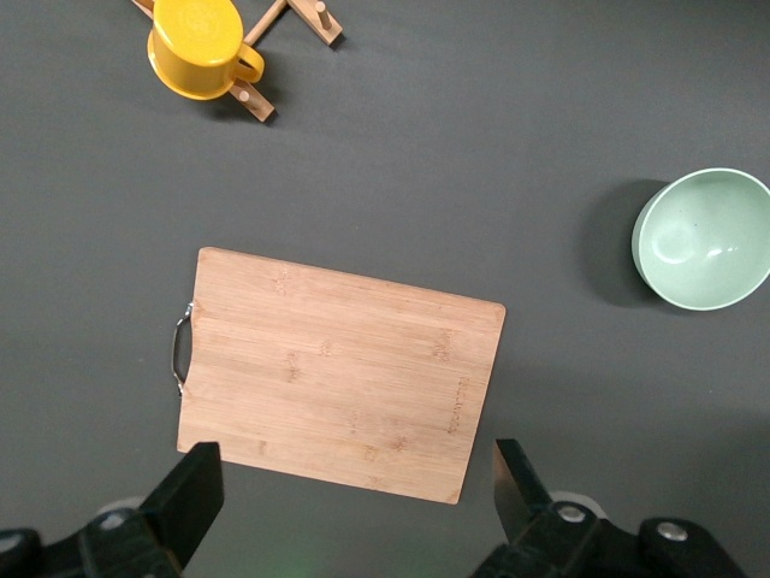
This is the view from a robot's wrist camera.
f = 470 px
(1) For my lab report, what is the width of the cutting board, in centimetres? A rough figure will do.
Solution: 33 centimetres
